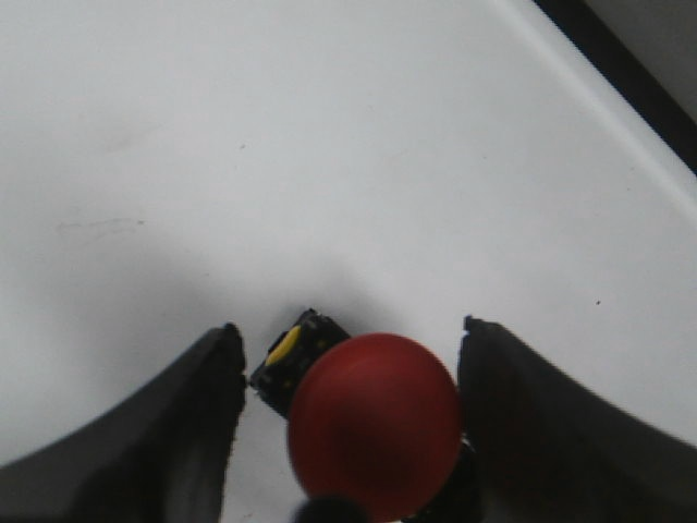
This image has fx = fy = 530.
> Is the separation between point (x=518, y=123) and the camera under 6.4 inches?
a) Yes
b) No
b)
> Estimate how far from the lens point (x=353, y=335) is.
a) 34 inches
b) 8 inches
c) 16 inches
b)
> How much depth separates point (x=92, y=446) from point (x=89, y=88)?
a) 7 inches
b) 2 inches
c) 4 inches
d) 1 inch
c)
